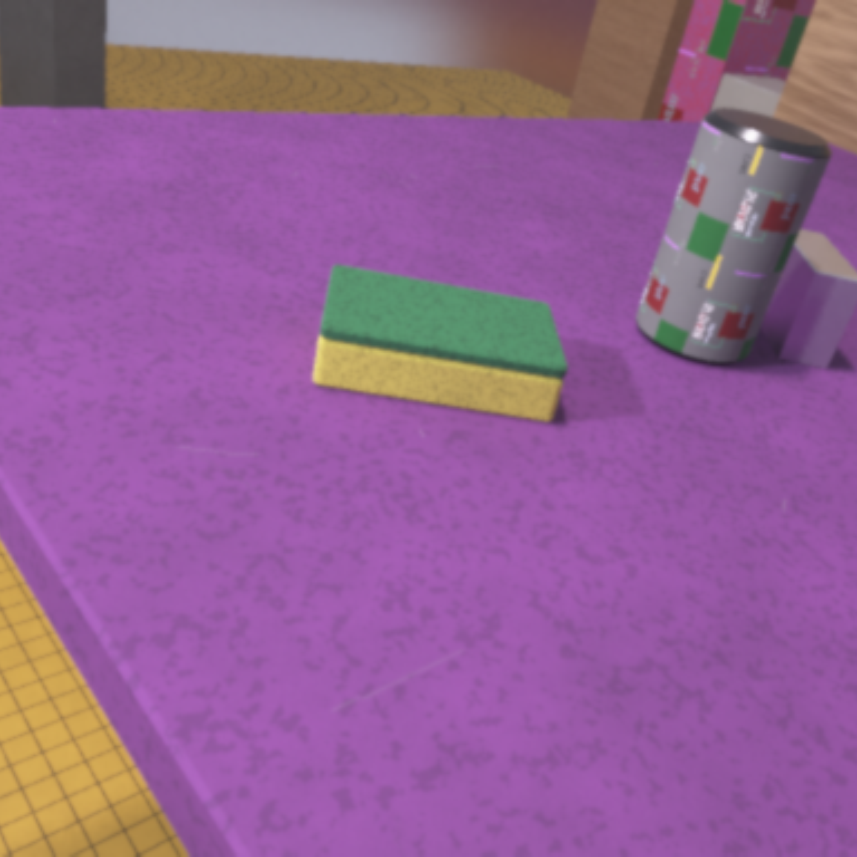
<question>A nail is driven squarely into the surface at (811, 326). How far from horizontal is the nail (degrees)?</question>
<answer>0 deg</answer>
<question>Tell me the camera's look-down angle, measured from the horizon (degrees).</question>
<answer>31 deg</answer>
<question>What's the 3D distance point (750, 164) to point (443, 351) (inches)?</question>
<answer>7.2 inches</answer>
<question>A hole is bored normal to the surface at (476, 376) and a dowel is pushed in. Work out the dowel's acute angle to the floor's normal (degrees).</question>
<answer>88 deg</answer>
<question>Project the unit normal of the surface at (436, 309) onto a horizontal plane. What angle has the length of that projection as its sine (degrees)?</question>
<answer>0 deg</answer>
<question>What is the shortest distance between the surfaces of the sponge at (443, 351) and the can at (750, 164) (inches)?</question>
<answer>3.1 inches</answer>
